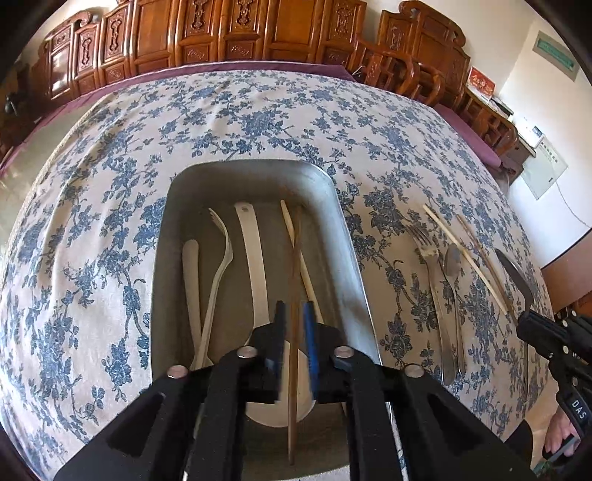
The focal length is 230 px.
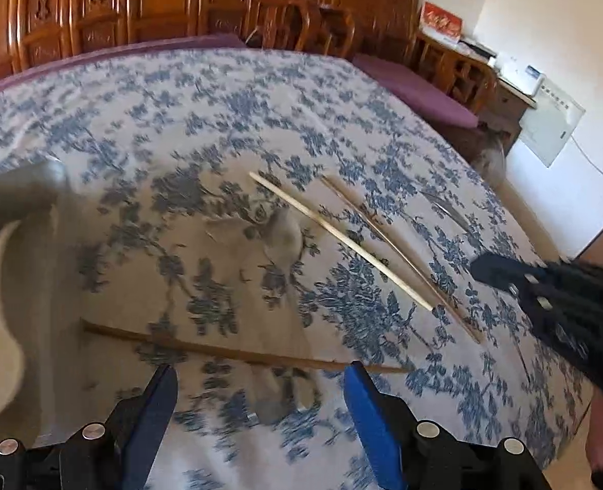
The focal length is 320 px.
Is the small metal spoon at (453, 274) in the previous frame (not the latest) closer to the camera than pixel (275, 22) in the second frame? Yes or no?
yes
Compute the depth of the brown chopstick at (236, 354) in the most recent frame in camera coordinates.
about 176 mm
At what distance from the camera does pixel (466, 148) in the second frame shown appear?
about 1139 mm
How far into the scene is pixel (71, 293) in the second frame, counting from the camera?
about 170 mm
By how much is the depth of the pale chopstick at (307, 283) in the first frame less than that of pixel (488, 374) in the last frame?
33 mm
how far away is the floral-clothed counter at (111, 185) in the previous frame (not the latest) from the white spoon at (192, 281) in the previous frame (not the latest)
about 182 mm
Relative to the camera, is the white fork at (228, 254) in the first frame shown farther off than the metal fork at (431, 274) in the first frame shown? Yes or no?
no
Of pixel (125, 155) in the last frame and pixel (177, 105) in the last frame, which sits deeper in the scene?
pixel (177, 105) in the last frame
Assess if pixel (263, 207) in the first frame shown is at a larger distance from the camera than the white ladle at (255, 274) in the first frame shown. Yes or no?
yes
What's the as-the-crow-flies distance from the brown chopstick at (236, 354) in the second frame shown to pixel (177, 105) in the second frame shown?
about 330 mm
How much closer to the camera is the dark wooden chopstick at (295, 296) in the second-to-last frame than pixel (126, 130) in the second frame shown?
129 mm
